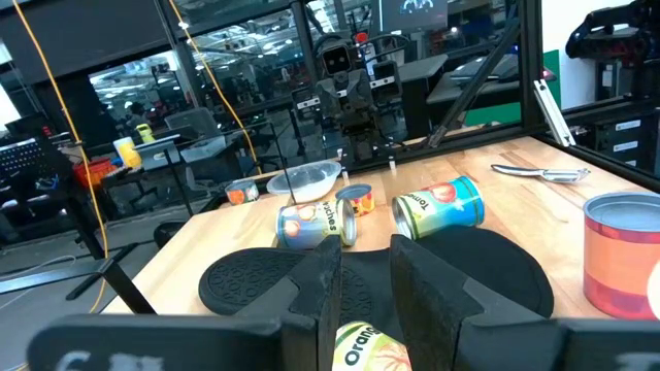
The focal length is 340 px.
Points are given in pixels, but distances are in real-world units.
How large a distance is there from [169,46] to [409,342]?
11.836 feet

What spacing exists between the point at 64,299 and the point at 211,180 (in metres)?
1.33

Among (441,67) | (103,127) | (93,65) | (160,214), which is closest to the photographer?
(441,67)

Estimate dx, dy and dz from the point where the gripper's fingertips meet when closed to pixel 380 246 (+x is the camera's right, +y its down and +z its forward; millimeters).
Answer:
(54, 60, 349)

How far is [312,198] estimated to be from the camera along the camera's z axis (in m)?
0.67

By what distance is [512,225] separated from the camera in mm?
427

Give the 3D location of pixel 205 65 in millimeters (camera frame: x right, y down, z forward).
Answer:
(-1195, -1161, 3120)

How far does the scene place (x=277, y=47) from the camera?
3.19m

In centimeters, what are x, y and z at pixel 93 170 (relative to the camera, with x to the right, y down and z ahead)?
(-150.6, -11.6, 207.8)

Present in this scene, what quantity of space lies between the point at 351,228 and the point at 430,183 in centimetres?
21.2

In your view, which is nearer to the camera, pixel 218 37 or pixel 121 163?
pixel 121 163

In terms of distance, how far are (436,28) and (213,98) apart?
2.56 meters

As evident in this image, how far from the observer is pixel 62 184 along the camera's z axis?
1.93 meters

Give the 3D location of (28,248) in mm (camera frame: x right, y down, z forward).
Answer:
(-3157, 621, 3423)

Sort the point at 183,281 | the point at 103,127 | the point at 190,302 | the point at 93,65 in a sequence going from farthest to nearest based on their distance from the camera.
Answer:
the point at 103,127
the point at 93,65
the point at 183,281
the point at 190,302

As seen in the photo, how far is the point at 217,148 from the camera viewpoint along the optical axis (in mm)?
2060

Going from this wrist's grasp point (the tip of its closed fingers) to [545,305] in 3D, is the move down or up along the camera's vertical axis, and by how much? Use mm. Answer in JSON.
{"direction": "down", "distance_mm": 79}

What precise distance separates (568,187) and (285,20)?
125.82 inches

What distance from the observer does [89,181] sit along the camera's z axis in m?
2.02

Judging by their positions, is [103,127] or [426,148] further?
[103,127]

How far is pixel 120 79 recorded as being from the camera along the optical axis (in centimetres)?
311.5

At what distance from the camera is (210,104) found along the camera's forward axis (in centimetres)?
326.6

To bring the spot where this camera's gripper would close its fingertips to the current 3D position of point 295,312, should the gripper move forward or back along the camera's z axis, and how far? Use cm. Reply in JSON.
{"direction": "back", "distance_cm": 5.1}

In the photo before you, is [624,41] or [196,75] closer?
[624,41]

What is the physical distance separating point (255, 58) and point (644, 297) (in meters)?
3.39

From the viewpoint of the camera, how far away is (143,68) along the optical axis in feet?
10.19

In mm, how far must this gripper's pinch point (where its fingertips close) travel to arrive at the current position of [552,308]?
250
